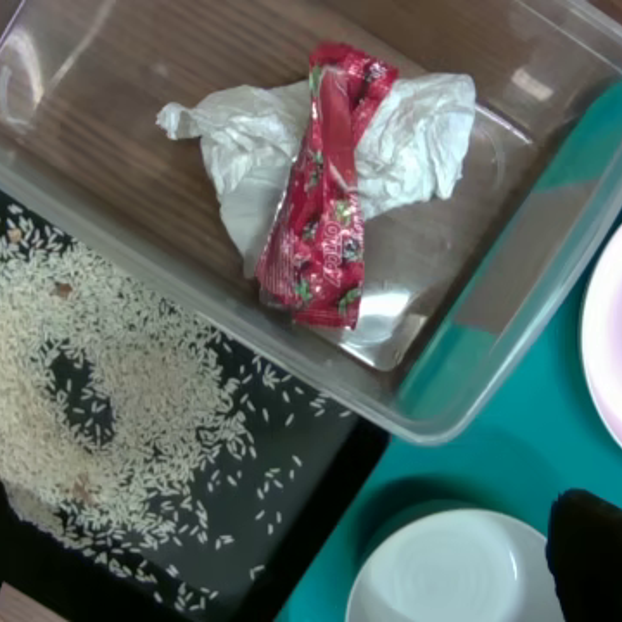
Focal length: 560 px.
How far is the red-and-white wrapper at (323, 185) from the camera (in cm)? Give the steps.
Actual span ~ 13.3 cm
Edge pixels: (303, 323), (345, 45)
Apparent span = sqrt((345 - 303)**2 + (323 - 45)**2) = 281 px
Distance = focal length * actual span / apparent span = 560 * 13.3 / 281 = 26.5 cm
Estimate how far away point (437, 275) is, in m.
0.322
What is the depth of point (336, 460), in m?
0.324
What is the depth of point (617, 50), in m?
0.220
